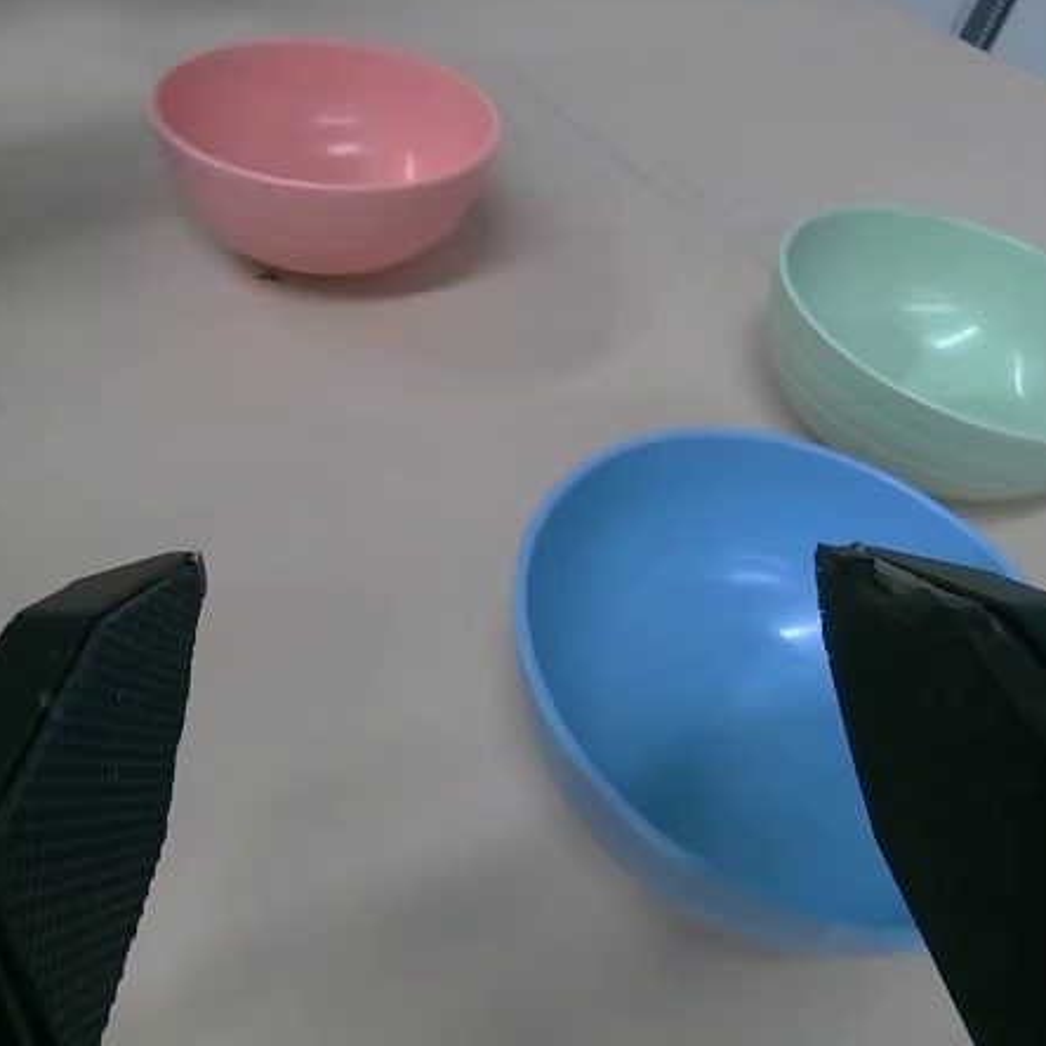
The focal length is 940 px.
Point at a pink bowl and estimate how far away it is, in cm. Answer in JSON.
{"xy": [333, 156], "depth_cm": 41.0}
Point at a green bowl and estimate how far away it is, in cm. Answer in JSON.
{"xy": [945, 352], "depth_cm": 35.9}
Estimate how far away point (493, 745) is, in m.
0.241
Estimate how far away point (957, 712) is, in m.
0.073
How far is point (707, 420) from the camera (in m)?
0.345
